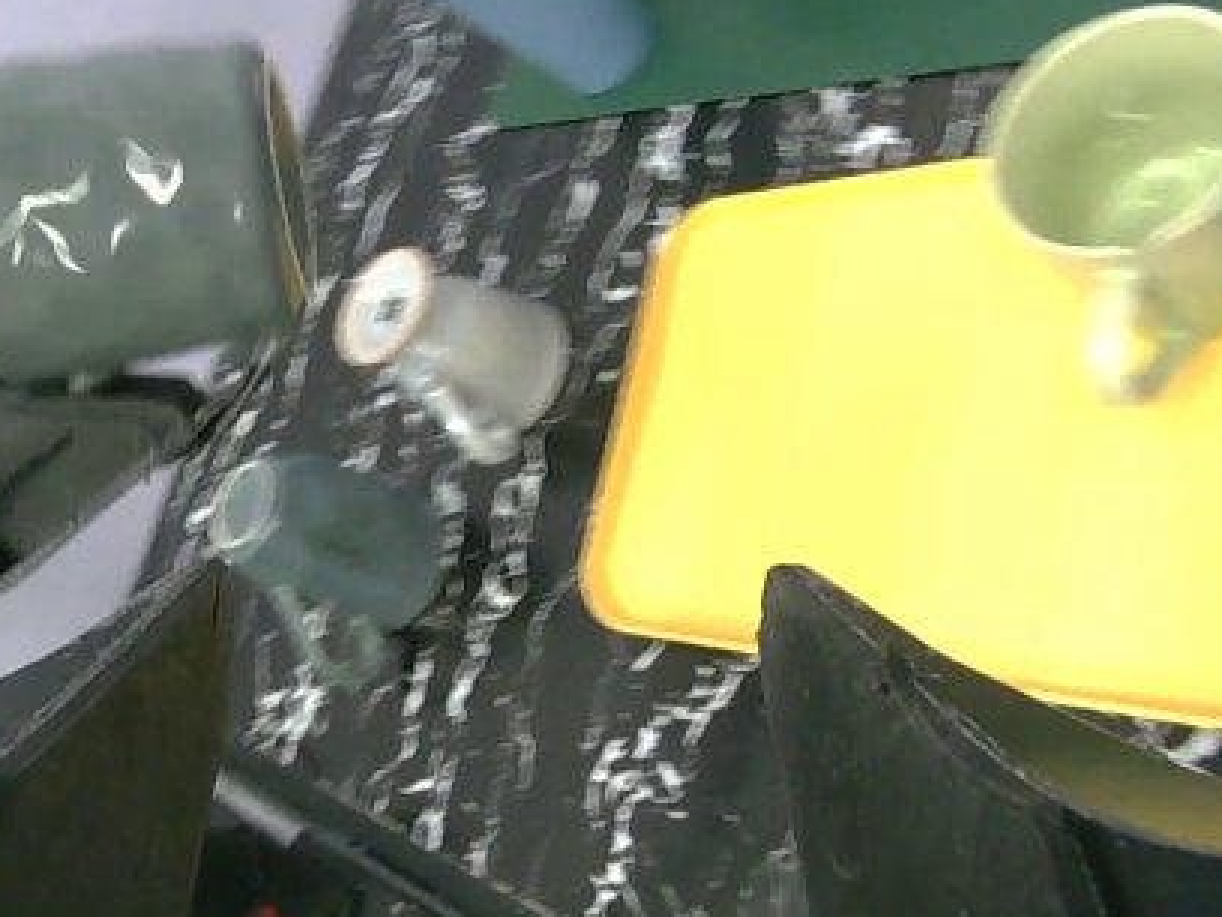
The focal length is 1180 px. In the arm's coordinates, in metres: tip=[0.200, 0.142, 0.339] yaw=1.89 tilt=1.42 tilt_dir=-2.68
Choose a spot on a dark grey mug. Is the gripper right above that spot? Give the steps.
Dark grey mug: pixel (121, 214)
Going straight down, the gripper lands at: (1215, 858)
Error right in the picture ≈ -0.129 m
Error up in the picture ≈ 0.132 m
Picture right, in the arm's axes = (cos(yaw), sin(yaw)) = (cos(1.89), sin(1.89)) = (-0.314, 0.949)
Picture up, in the arm's axes = (-sin(yaw), cos(yaw)) = (-0.949, -0.314)
Move = error right * picture right + error up * picture up = -0.129 * (-0.314, 0.949) + 0.132 * (-0.949, -0.314) = (-0.085, -0.164) m
Target = tip + move = (0.200, 0.142) + (-0.085, -0.164) = (0.115, -0.022) m
Distance to move = sqrt((-0.085)^2 + (-0.164)^2) = 0.185 m
Lined up (within 0.02 m)? 0.185 >= 0.02, so no
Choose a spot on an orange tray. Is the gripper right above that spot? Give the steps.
Orange tray: pixel (861, 406)
Going straight down, the gripper lands at: (1215, 858)
Error right in the picture ≈ -0.087 m
Error up in the picture ≈ 0.194 m
Picture right, in the arm's axes = (cos(yaw), sin(yaw)) = (cos(1.89), sin(1.89)) = (-0.314, 0.949)
Picture up, in the arm's axes = (-sin(yaw), cos(yaw)) = (-0.949, -0.314)
Move = error right * picture right + error up * picture up = -0.087 * (-0.314, 0.949) + 0.194 * (-0.949, -0.314) = (-0.157, -0.143) m
Target = tip + move = (0.200, 0.142) + (-0.157, -0.143) = (0.043, -0.001) m
Distance to move = sqrt((-0.157)^2 + (-0.143)^2) = 0.212 m
Lined up (within 0.02 m)? 0.212 >= 0.02, so no
